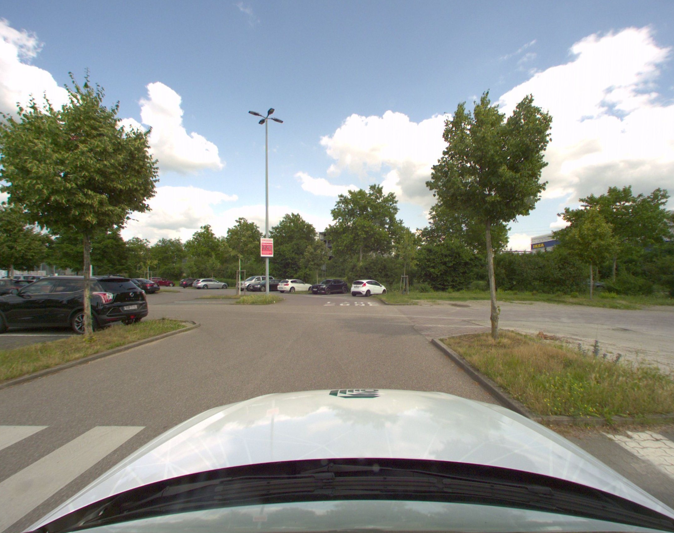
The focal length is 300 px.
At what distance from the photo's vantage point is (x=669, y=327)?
29.6 ft

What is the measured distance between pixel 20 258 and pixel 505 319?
29.7m

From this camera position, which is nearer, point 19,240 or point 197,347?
point 197,347

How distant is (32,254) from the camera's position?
21.7 metres

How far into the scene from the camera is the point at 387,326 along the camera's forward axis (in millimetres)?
8798

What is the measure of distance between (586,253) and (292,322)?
1901 centimetres

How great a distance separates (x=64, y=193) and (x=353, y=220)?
39523mm

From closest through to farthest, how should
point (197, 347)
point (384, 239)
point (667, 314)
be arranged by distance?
point (197, 347) → point (667, 314) → point (384, 239)

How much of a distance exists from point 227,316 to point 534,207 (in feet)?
34.9

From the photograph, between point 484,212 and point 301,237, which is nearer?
point 484,212

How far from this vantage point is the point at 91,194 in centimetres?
656

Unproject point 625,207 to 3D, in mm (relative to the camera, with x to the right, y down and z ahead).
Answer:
(27169, -5449, 27173)

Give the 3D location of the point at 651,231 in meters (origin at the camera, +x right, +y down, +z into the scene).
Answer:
(29.26, -3.22, 26.75)

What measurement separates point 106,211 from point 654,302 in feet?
86.2

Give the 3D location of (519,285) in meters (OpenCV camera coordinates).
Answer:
(16.63, 1.71, 26.53)

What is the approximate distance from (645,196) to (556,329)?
31.3m

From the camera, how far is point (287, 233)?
5290cm

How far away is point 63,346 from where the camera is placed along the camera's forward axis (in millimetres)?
6402

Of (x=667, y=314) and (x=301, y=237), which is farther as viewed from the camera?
(x=301, y=237)

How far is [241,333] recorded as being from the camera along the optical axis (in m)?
8.18

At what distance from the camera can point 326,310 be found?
1339cm

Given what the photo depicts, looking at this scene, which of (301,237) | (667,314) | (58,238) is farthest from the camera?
(301,237)

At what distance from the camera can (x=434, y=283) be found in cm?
3019
